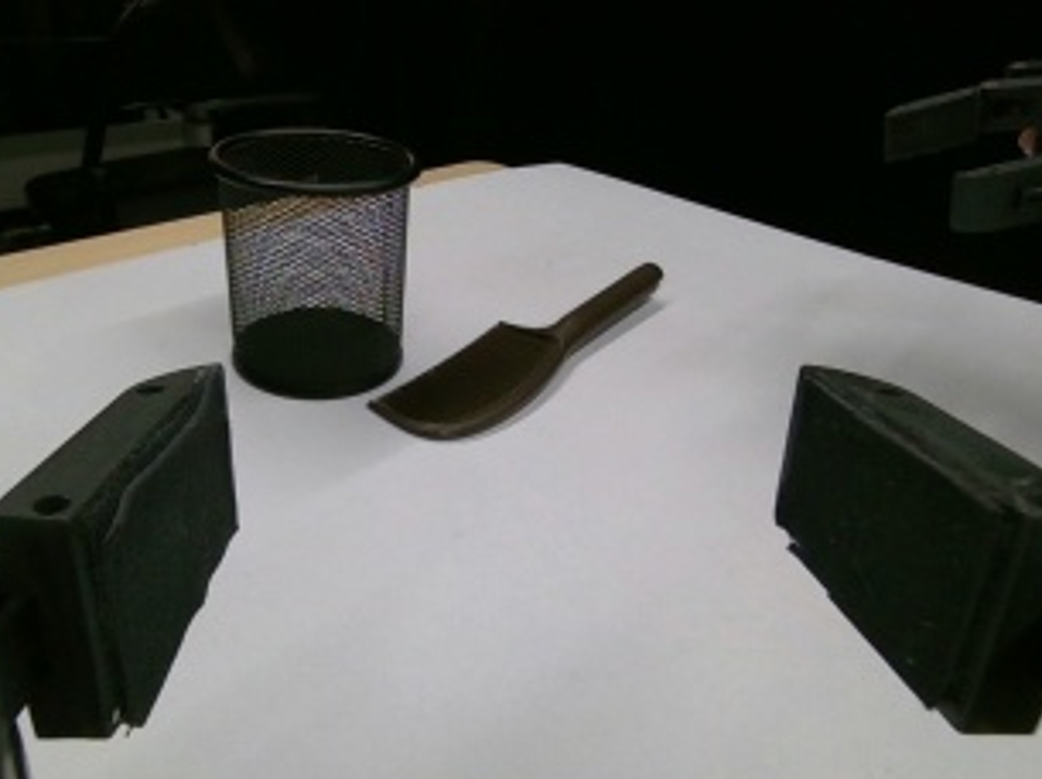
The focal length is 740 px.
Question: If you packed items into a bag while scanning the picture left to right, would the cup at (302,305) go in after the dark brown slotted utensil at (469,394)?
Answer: no

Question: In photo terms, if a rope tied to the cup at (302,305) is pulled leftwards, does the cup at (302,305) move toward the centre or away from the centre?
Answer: away from the centre

